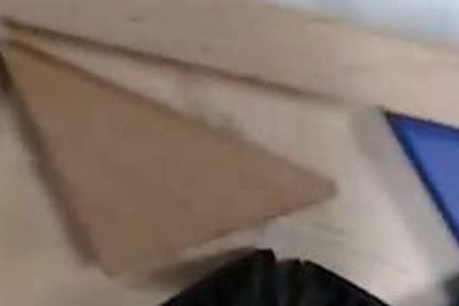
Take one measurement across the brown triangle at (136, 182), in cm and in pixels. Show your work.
True size ≈ 2.4 cm
Opposite edges: (99, 267), (171, 105)
Apparent size = √((171 - 99)² + (267 - 105)²) = 177 px
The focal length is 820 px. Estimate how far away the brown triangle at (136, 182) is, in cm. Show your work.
Distance from the camera = focal length × true size / apparent size = 820 × 2.4 / 177 = 11.1 cm
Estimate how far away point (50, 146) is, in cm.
11.1
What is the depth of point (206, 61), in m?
0.106
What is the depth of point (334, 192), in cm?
11.6
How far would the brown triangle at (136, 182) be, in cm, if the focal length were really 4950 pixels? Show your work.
Distance from the camera = focal length × true size / apparent size = 4950 × 2.4 / 177 = 67.1 cm
